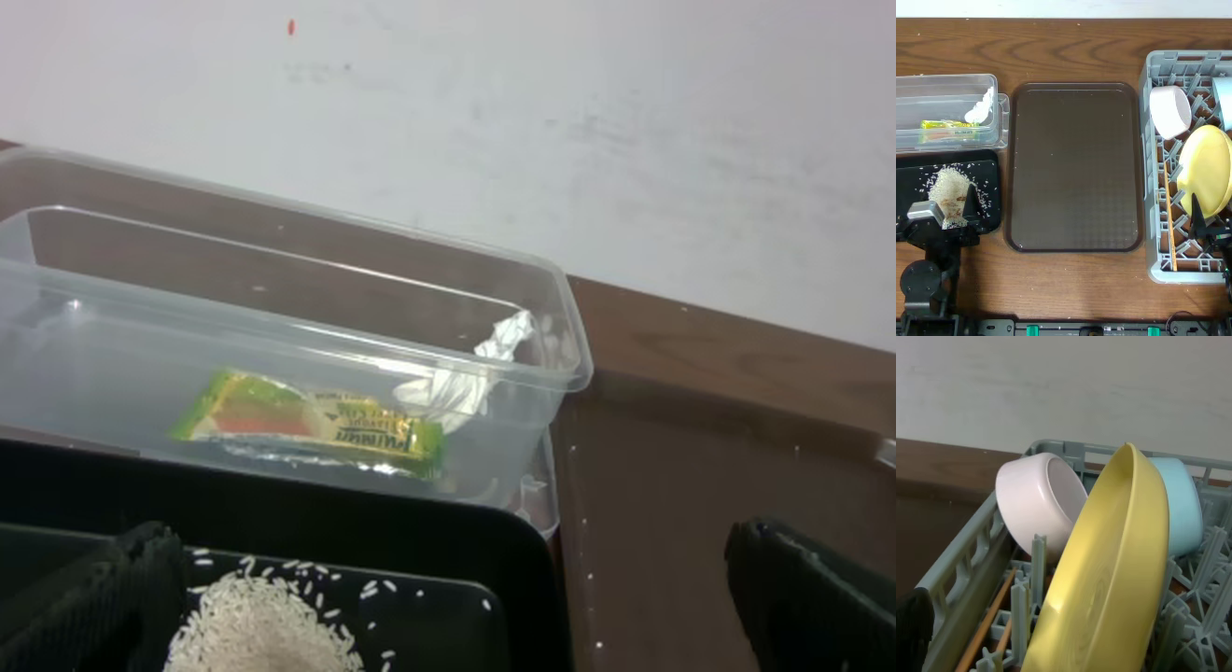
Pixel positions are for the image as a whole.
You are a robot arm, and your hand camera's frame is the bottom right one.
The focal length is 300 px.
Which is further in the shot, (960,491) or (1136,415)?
(1136,415)

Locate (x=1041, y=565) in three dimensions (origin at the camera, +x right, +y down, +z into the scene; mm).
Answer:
(-18, 52, 261)

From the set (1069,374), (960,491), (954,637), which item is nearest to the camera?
(954,637)

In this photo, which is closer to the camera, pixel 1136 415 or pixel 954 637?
pixel 954 637

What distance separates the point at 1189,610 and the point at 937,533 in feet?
1.01

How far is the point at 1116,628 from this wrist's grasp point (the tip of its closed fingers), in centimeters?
1.4

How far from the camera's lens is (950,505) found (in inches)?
17.70

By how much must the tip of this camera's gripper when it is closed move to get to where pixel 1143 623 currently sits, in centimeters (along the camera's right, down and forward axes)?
(2.0, 0.2, -0.4)

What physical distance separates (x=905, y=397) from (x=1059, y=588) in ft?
1.86

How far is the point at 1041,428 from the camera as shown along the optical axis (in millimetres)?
605

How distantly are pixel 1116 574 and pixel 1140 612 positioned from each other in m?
0.01

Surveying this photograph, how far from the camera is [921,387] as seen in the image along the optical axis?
61.1 cm

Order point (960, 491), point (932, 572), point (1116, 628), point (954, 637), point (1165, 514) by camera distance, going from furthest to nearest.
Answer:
point (960, 491), point (954, 637), point (932, 572), point (1165, 514), point (1116, 628)

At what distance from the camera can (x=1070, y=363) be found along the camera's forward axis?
0.54 m

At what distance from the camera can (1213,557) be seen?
0.29 m

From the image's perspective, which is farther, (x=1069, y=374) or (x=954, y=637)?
(x=1069, y=374)

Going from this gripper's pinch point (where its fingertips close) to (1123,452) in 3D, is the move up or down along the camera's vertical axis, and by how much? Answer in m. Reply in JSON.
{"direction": "up", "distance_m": 0.064}

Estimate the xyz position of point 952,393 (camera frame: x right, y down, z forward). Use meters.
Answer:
(-0.219, -0.219, 0.604)

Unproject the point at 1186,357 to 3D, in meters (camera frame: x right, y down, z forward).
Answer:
(0.209, -0.248, 0.502)

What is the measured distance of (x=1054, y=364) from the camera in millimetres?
545

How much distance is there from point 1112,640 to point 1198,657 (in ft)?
0.71

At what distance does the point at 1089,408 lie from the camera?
22.42 inches

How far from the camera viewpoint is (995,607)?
283 mm

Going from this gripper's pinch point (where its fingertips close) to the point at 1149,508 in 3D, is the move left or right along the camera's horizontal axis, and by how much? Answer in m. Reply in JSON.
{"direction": "right", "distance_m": 0.027}

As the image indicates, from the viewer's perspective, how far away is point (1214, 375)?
0.51 metres

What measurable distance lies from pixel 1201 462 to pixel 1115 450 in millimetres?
118

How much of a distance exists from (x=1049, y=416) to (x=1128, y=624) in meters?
0.55
